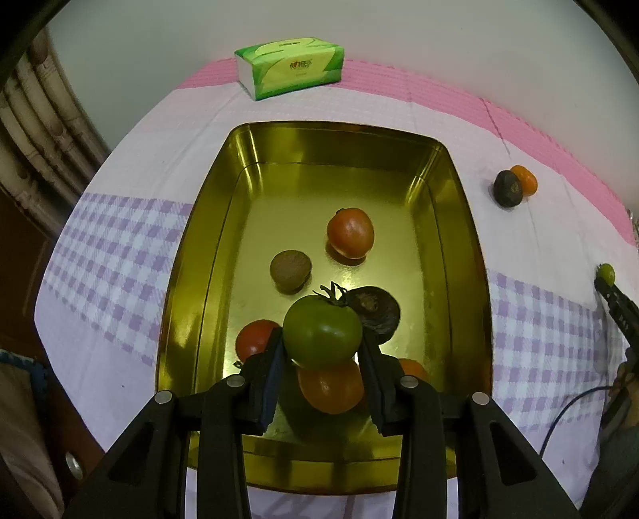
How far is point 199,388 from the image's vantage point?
13.4 centimetres

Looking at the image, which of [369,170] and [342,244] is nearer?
[342,244]

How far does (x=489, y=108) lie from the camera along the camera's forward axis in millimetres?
295

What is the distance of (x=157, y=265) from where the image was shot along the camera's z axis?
16.8cm

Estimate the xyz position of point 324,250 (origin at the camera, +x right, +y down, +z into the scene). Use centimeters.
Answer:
(0.3, -1.4, 17.5)

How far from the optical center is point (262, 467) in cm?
11.6

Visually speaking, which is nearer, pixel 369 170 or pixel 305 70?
pixel 369 170

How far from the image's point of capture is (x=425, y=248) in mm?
177

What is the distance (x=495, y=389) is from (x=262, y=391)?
0.173 m

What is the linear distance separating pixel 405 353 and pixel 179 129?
348 mm

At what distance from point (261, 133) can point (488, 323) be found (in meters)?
0.208

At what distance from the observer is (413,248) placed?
6.98 inches

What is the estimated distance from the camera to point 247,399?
7.2 centimetres

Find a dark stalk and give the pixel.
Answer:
(339,301)

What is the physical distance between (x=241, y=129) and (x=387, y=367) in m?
0.190

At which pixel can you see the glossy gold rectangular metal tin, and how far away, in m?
(187, 279), 0.129 m

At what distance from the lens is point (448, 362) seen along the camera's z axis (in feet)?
0.472

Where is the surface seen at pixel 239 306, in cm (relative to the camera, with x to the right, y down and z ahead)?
(-5.4, 2.5, 15.7)

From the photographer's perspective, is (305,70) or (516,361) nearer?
(516,361)
